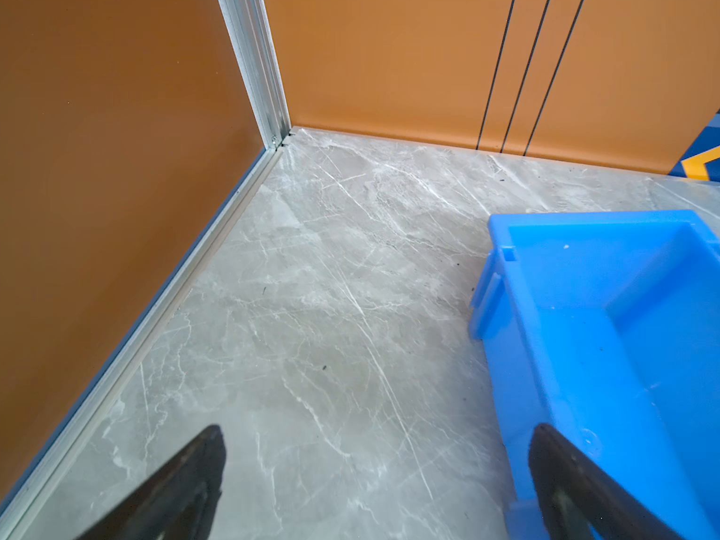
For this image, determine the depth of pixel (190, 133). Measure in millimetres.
401 millimetres

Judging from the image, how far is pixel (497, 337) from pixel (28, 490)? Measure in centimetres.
38.9 centimetres

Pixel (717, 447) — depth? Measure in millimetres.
197 millimetres

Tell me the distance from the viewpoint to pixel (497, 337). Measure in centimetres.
24.2 centimetres

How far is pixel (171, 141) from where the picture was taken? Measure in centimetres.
37.5 centimetres

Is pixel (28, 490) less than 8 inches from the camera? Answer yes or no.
no

